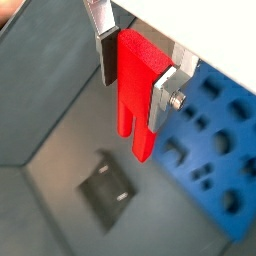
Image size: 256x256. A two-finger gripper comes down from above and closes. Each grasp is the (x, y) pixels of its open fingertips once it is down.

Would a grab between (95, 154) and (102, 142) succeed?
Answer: No

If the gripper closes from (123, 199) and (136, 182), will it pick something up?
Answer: No

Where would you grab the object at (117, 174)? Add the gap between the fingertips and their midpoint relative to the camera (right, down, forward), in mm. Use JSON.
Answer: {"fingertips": [[114, 178], [123, 167]], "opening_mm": 33, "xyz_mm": [-16, 88, 408]}

